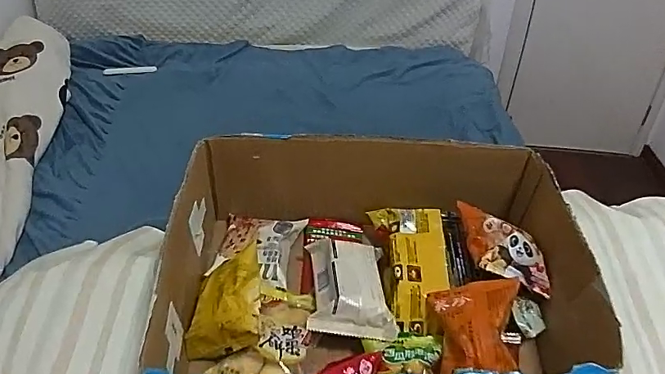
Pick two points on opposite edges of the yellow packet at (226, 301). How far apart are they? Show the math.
True size ≈ 5.0 cm
Endpoints: (197, 301), (258, 301)
Size in pixels = 258 - 197 = 61 px
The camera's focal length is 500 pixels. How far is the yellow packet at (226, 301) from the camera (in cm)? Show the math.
Distance = focal length × true size / size in pixels = 500 × 5.0 / 61 = 41.0 cm
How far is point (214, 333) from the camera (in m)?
0.389
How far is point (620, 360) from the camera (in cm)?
29.0
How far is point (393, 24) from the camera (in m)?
1.583
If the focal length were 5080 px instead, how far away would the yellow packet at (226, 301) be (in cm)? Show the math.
Distance = focal length × true size / size in pixels = 5080 × 5.0 / 61 = 416.4 cm
